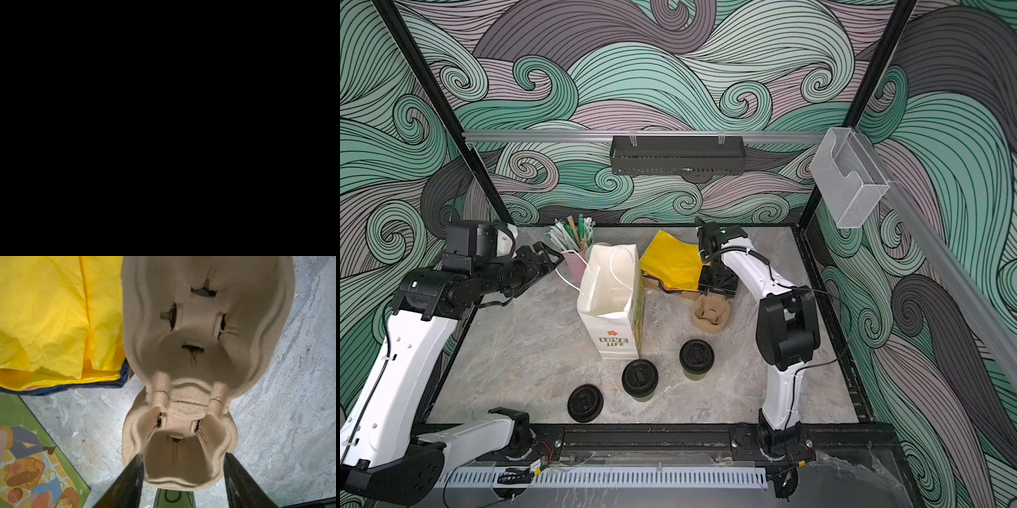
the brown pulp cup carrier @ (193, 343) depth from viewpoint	13.3 centimeters
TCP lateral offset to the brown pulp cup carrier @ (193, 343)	right by 1.1 centimeters
